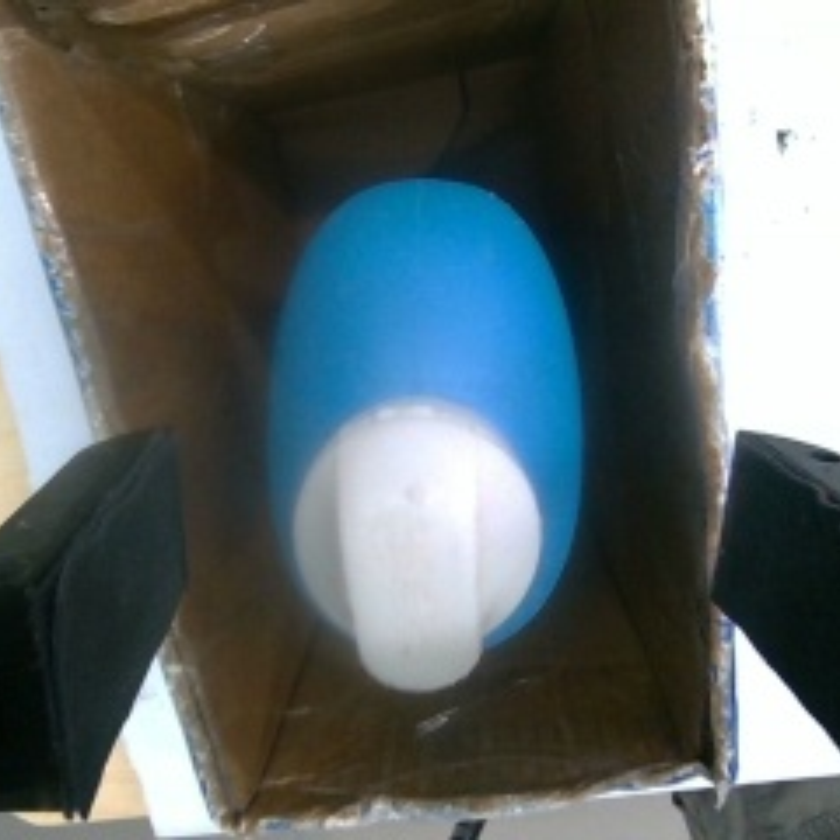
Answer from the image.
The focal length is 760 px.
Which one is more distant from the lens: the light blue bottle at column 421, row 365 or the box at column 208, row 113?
the box

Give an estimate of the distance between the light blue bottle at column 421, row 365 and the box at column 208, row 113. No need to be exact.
123 millimetres

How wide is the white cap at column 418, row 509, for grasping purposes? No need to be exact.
31 millimetres

